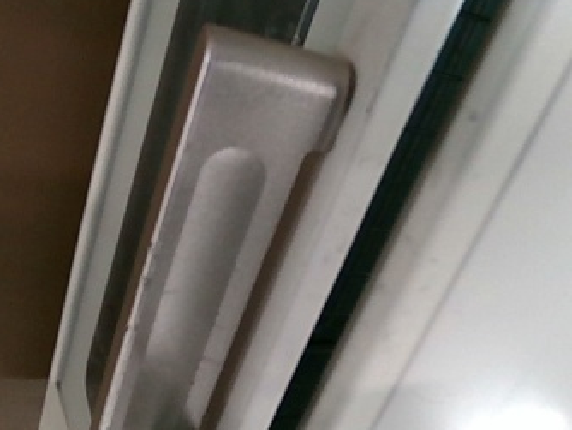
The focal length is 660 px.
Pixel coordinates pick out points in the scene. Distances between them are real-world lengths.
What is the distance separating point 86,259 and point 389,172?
0.202 meters

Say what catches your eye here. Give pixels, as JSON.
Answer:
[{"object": "oven door", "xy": [180, 98]}]

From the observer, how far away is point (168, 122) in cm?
21.9

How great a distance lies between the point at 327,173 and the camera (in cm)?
11.7

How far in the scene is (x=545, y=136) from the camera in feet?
0.393

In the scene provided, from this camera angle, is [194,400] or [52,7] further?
[52,7]

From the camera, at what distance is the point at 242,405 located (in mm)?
135

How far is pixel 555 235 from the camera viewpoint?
0.450ft

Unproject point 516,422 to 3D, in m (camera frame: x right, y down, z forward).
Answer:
(0.060, 0.055, 0.176)

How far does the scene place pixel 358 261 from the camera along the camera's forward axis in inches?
4.99

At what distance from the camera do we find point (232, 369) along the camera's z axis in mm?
135

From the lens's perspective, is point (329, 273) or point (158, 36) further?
point (158, 36)

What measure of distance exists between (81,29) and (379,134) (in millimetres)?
202

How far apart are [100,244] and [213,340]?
0.160 meters

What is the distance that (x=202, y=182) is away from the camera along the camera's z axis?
114 millimetres

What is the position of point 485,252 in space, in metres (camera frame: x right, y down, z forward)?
(0.038, 0.007, 0.129)

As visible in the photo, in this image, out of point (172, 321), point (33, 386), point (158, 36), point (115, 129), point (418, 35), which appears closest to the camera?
point (418, 35)

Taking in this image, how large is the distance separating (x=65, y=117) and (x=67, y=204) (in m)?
0.045
